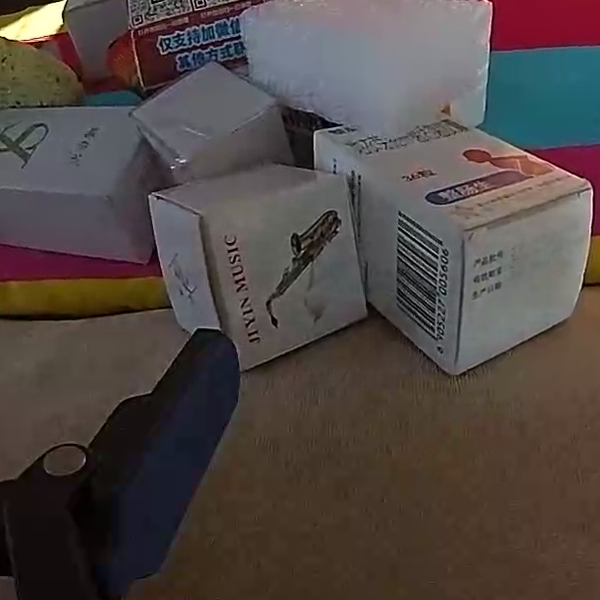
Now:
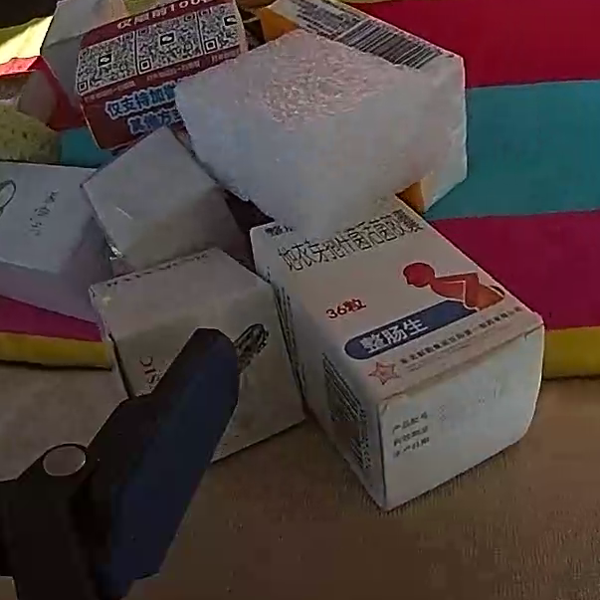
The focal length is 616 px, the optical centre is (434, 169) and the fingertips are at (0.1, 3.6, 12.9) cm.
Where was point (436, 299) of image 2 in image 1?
[496, 169]
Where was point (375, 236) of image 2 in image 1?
[431, 134]
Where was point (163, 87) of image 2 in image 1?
[215, 25]
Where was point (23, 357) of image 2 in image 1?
[44, 310]
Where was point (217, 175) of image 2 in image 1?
[277, 92]
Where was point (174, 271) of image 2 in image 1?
[233, 178]
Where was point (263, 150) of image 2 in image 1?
[331, 62]
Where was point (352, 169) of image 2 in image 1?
[410, 79]
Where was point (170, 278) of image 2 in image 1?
[232, 182]
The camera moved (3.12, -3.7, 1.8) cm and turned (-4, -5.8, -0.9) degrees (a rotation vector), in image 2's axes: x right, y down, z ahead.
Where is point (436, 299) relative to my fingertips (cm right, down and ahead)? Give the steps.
Same point in image 1: (496, 169)
Lens distortion: small
Corrected for the turn = (496, 169) rotated by (4, 5.8, 0.9) degrees = (560, 127)
Shift in y = 127 - 299 = -172 px
Pixels from centre = 127 - 169 = -42 px
Depth = (focal length * move down - pixels from centre * move ahead) / shift = (616 * (-3.7) - (-42) * 1.8) / (-172) = (-2279.2 - (-75.6)) / (-172) = -2203.6 / (-172) = 12.8 cm
Right of the camera = (x - centre x) * depth / focal length = (436 - 434) * 12.8 / 616 = 0.0 cm
Down from the camera = (y - centre y) * depth / focal length = (299 - 169) * 12.8 / 616 = 2.7 cm
Offset = (right, down, depth) - fingertips = (0.0, 2.7, 12.8) - (0.1, 3.6, 12.9) = (-0.1, -0.9, -0.1) cm
Between the fingers? yes
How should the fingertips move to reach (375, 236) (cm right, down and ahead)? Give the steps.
Same point in image 1: (431, 134)
Lens distortion: small
Corrected for the turn = (431, 134) rotated by (4, 5.8, 0.9) degrees = (495, 91)
Shift in y = 91 - 236 = -145 px
Pixels from centre = 91 - 169 = -78 px
Depth = (focal length * move down - pixels from centre * move ahead) / shift = (616 * (-3.7) - (-78) * 1.8) / (-145) = (-2279.2 - (-140.4)) / (-145) = -2138.8 / (-145) = 14.8 cm
Right of the camera = (x - centre x) * depth / focal length = (375 - 434) * 14.8 / 616 = -1.4 cm
Down from the camera = (y - centre y) * depth / focal length = (236 - 169) * 14.8 / 616 = 1.6 cm
Offset = (right, down, depth) - fingertips = (-1.4, 1.6, 14.8) - (0.1, 3.6, 12.9) = (-1.5, -2.0, 1.9) cm
Between the fingers? no
